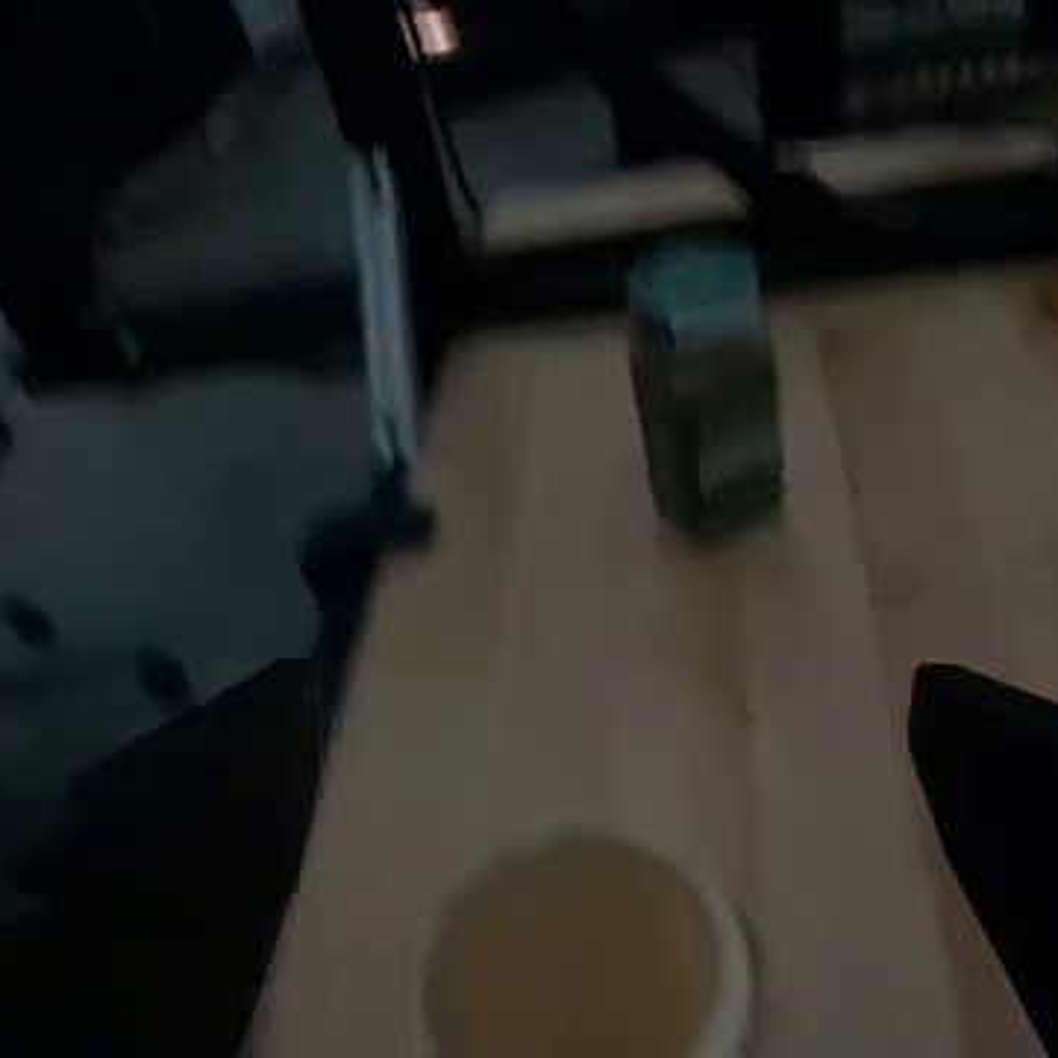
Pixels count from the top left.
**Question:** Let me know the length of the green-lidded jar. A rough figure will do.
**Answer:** 4 inches

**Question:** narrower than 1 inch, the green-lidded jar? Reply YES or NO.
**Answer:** NO

